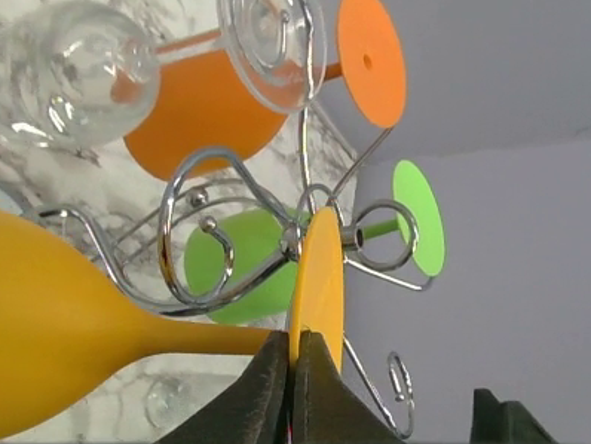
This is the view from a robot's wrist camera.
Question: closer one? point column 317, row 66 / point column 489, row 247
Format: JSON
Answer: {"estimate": "point column 317, row 66"}

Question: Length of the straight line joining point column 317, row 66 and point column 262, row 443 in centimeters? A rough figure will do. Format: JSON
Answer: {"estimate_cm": 22}

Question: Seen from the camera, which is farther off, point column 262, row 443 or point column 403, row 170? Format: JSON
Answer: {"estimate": "point column 403, row 170"}

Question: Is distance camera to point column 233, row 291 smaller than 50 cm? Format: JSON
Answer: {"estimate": true}

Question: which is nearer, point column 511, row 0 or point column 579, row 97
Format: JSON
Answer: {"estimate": "point column 511, row 0"}

